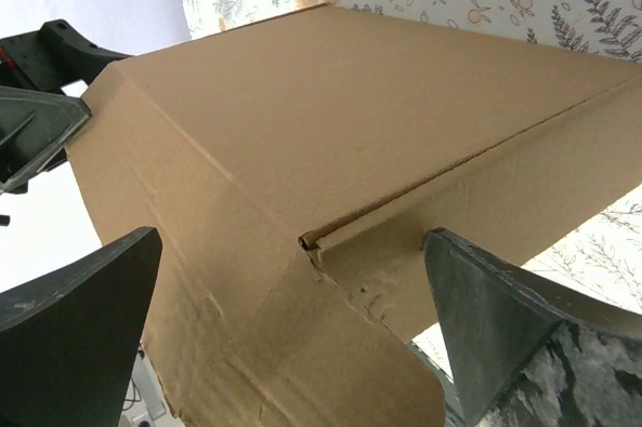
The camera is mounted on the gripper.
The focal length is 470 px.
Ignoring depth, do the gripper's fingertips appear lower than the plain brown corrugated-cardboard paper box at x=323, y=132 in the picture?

Yes.

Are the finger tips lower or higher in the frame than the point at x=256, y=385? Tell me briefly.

In the frame, the finger tips appear higher than the point at x=256, y=385.

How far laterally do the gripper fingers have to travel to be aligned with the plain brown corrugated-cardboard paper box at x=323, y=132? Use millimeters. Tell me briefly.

About 11 mm to the right.

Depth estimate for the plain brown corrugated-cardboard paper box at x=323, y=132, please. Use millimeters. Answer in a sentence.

The depth is 174 mm.

